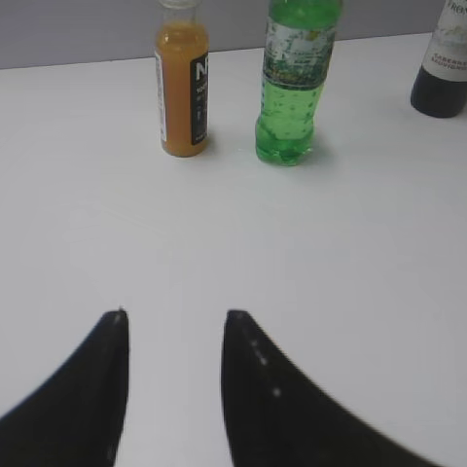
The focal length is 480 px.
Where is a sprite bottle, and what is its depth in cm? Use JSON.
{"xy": [301, 24], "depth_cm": 37.5}
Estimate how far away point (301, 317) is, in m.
0.367
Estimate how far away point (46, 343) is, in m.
0.354
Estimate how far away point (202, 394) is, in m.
0.327
